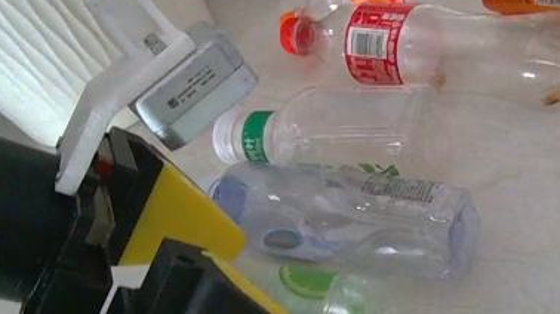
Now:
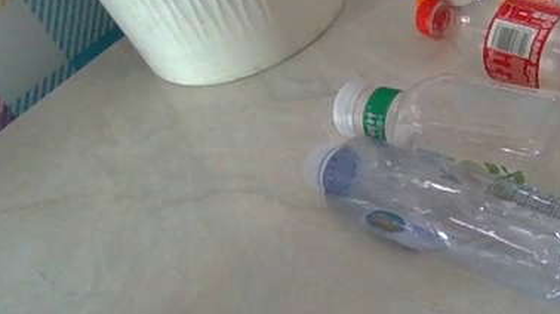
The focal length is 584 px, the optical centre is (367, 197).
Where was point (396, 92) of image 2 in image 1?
[269, 113]
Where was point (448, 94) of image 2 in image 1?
[315, 106]
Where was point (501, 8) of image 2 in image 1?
[353, 15]
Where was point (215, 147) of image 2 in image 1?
hidden
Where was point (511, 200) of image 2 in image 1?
[385, 194]
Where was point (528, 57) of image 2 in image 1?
[386, 57]
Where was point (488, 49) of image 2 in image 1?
[349, 57]
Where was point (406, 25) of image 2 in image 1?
[276, 48]
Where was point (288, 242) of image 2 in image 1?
hidden
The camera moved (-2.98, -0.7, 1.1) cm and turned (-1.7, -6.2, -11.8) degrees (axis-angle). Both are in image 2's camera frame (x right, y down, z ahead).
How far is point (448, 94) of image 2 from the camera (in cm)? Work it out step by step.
Match in image 1: (315, 106)
Lens distortion: small
Corrected for the turn = (315, 106) rotated by (1.7, 6.2, 11.8) degrees = (399, 86)
Shift in x = 399 - 448 = -49 px
Pixels from centre = 399 - 367 = 32 px
Depth = (focal length · move right - pixels from centre · move ahead) / shift = (584 · (-2.98) - 32 · 1.1) / (-49) = (-1740.32 - 35.2) / (-49) = -1775.52 / (-49) = 36.2 cm
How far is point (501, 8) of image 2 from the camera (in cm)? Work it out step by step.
Match in image 1: (353, 15)
Lens distortion: small
Corrected for the turn = (353, 15) rotated by (1.7, 6.2, 11.8) degrees = (456, 2)
Shift in x = 456 - 501 = -45 px
Pixels from centre = 456 - 367 = 89 px
Depth = (focal length · move right - pixels from centre · move ahead) / shift = (584 · (-2.98) - 89 · 1.1) / (-45) = (-1740.32 - 97.9) / (-45) = -1838.22 / (-45) = 40.8 cm
